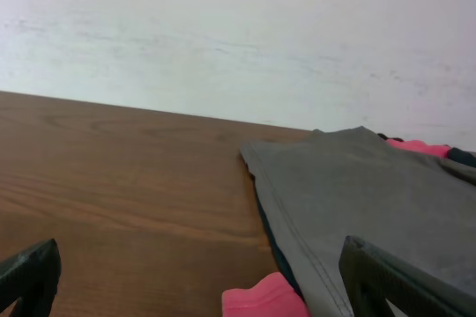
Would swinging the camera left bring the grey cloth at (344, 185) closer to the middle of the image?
No
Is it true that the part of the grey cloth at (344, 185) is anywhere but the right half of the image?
No
